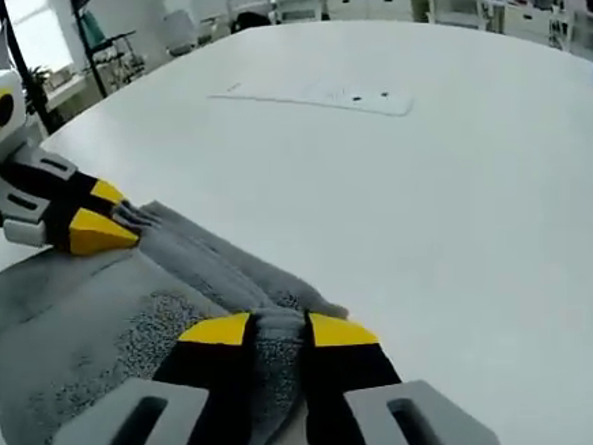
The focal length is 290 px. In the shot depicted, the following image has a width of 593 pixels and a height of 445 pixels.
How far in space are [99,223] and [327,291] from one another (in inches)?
5.81

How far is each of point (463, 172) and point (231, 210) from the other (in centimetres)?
17.7

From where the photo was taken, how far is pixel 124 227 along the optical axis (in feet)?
0.564

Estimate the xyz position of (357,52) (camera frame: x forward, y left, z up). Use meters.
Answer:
(0.438, -0.114, 0.295)

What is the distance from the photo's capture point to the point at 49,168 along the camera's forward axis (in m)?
0.157

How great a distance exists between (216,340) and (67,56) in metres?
5.114

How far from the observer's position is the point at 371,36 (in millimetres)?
526

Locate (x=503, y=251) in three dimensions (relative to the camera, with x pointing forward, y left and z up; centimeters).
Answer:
(14.0, -12.5, -2.1)

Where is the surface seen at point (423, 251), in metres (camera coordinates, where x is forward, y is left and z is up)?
(0.155, -0.073, -0.018)

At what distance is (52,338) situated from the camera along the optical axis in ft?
0.375

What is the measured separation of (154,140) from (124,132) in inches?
3.98

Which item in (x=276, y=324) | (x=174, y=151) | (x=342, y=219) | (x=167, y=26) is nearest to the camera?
(x=276, y=324)

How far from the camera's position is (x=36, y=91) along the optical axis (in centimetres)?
54.3

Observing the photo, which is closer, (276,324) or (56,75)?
(276,324)

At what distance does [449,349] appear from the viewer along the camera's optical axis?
0.114 metres

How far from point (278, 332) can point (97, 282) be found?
0.386 ft

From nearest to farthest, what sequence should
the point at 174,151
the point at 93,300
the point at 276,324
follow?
1. the point at 276,324
2. the point at 93,300
3. the point at 174,151

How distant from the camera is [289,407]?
0.101m

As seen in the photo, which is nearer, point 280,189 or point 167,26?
point 280,189

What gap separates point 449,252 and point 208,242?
14.3 cm

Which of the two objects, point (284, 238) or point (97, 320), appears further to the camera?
point (284, 238)

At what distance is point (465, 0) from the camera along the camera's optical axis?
147.8cm

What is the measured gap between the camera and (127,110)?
0.450m
